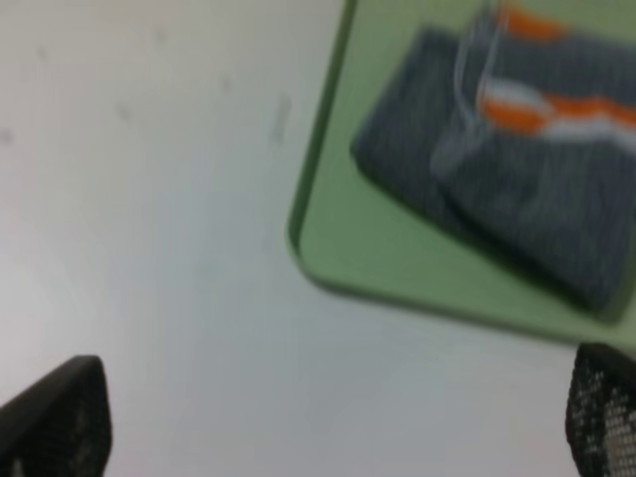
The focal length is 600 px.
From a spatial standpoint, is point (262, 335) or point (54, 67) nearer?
point (262, 335)

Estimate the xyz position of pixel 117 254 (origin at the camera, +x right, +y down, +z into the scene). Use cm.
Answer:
(-12.7, 1.0, 38.3)

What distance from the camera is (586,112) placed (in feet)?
1.341

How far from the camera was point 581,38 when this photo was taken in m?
0.443

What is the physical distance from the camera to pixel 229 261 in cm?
38.6

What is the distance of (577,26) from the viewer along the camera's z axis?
493 millimetres

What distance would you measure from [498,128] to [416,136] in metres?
0.052

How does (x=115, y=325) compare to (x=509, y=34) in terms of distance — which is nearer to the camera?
(x=115, y=325)

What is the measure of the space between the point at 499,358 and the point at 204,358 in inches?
7.00

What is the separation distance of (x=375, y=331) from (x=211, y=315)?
0.101m

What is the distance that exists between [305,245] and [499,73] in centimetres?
18.3

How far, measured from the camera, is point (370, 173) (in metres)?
0.404

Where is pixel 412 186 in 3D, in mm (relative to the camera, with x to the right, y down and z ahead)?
(61, -34, 393)

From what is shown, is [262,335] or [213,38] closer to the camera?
[262,335]

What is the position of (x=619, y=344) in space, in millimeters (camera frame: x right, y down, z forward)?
(186, 65, 379)

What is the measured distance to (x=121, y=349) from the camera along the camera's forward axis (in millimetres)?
357

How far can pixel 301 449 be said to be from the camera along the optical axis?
0.338 m

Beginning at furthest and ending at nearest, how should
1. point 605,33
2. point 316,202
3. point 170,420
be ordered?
point 605,33 > point 316,202 > point 170,420

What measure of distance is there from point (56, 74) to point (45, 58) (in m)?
0.017

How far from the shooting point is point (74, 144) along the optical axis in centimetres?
41.3

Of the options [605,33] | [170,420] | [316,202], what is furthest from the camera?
[605,33]

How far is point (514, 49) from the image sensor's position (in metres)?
0.434
